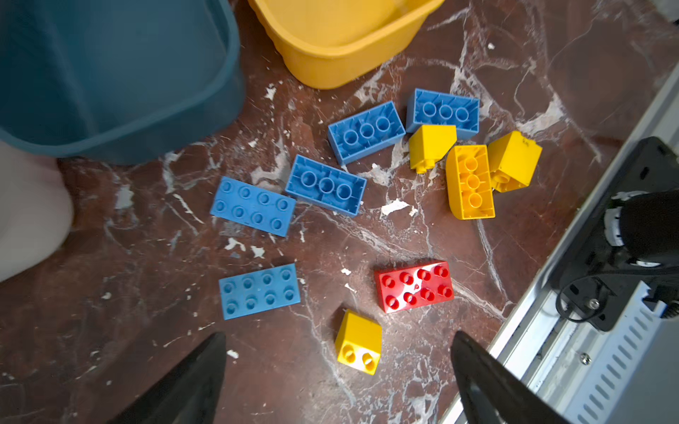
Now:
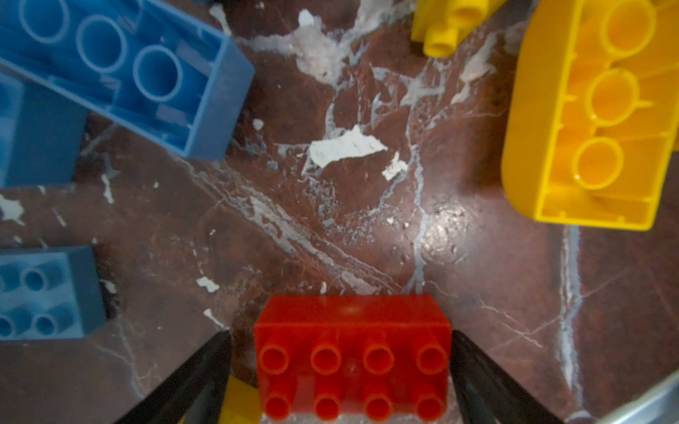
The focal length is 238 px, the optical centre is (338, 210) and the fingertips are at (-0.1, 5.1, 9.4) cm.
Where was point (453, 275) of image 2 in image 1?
[443, 249]
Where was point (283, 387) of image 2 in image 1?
[393, 297]
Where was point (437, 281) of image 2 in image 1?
[438, 252]
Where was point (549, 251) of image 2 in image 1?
[475, 234]
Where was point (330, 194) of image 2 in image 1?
[391, 224]
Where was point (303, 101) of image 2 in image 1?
[376, 192]
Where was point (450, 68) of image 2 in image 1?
[425, 175]
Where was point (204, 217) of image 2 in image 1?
[343, 242]
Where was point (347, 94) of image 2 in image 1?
[392, 188]
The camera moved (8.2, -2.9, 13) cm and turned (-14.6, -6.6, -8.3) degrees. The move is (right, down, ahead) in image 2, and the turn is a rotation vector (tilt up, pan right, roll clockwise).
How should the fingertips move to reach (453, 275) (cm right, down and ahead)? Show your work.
In image 1: (443, 249)
Lens distortion: small
Corrected for the turn = (443, 249) rotated by (14.6, 6.6, 8.3) degrees = (473, 206)
Parallax in y = 206 − 275 = -69 px
Pixels from centre = 206 − 210 = -4 px
Depth = (focal length × move down − pixels from centre × move ahead) / parallax = (238 × (-2.9) − (-4) × 13) / (-69) = (-690.2 − (-52)) / (-69) = -638.2 / (-69) = 9.2 cm
Right of the camera ≈ 4.5 cm
Down from the camera ≈ 2.3 cm
From the fingertips = (right, down, depth) − fingertips = (4.5, 2.3, 9.2) − (-0.1, 5.1, 9.4) = (4.6, -2.8, -0.2) cm
Between the fingers? no
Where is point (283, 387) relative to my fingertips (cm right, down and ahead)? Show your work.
In image 1: (393, 297)
Lens distortion: small
Corrected for the turn = (393, 297) rotated by (14.6, 6.6, 8.3) degrees = (410, 243)
Parallax in y = 243 − 387 = -144 px
Pixels from centre = 243 − 210 = 33 px
Depth = (focal length × move down − pixels from centre × move ahead) / parallax = (238 × (-2.9) − 33 × 13) / (-144) = (-690.2 − 429) / (-144) = -1119.2 / (-144) = 7.8 cm
Right of the camera ≈ -1.8 cm
Down from the camera ≈ 5.4 cm
From the fingertips = (right, down, depth) − fingertips = (-1.8, 5.4, 7.8) − (-0.1, 5.1, 9.4) = (-1.7, 0.3, -1.6) cm
Between the fingers? yes
